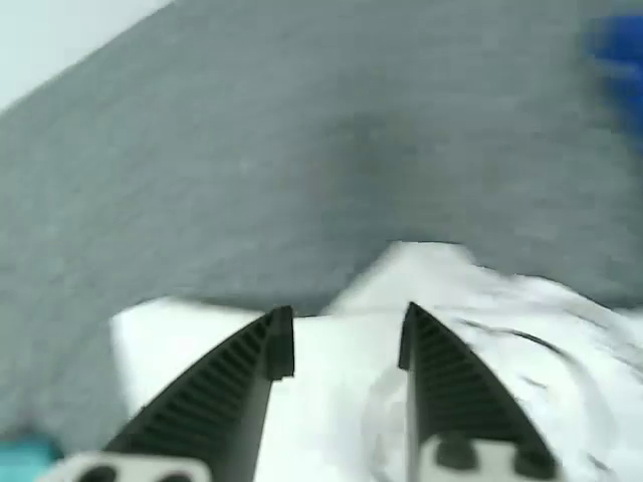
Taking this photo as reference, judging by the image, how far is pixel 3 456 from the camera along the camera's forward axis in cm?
28.8

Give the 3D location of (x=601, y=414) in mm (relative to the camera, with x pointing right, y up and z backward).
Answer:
(172, -105, -278)

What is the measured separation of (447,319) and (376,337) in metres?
0.048

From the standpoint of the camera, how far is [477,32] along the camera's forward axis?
1.128 ft

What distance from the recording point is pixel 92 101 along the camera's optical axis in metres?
0.369

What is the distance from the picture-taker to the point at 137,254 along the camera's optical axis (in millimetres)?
334

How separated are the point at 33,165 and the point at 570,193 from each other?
40.1 cm

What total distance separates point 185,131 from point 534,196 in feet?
0.856

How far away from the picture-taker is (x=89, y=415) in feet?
1.020

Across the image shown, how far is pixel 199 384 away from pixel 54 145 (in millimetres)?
341

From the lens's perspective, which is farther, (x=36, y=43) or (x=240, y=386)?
(x=36, y=43)

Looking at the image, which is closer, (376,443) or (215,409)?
(215,409)

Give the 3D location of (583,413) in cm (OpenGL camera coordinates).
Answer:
(16.2, -10.5, -27.9)

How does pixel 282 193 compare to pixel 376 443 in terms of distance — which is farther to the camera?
pixel 282 193

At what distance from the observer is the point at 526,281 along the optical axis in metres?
0.300

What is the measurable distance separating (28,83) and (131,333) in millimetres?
224

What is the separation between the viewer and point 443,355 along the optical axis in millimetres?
105

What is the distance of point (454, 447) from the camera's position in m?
0.077

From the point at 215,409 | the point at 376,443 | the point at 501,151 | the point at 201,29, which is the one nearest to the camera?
the point at 215,409

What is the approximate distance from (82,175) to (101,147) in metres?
0.026

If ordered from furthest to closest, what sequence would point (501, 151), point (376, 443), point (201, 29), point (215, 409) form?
point (201, 29)
point (501, 151)
point (376, 443)
point (215, 409)

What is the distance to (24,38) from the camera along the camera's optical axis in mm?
337

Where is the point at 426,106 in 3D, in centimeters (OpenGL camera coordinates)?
(7.9, 10.0, -33.5)
